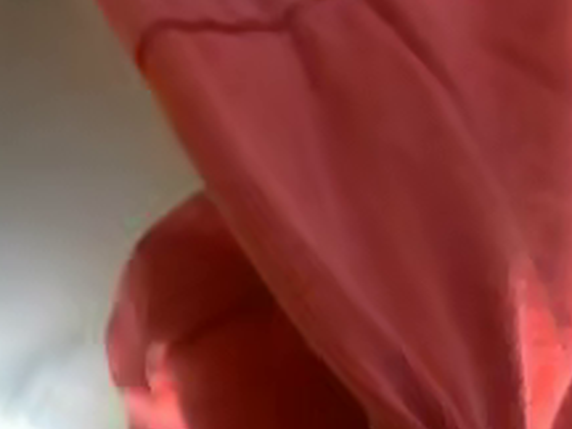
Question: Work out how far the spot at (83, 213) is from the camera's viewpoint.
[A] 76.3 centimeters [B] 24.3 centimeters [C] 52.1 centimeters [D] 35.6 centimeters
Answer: [D] 35.6 centimeters

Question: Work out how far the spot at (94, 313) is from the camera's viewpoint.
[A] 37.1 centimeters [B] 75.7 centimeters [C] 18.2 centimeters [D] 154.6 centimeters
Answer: [A] 37.1 centimeters

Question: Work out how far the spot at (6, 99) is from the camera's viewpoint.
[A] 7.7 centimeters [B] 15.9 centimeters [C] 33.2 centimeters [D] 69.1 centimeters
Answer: [C] 33.2 centimeters

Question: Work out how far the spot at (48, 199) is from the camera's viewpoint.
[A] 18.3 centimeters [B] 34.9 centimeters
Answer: [B] 34.9 centimeters

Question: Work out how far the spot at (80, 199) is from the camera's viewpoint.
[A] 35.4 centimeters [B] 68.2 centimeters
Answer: [A] 35.4 centimeters

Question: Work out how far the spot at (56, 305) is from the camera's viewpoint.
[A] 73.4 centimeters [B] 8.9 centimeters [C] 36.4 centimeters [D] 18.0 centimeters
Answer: [C] 36.4 centimeters

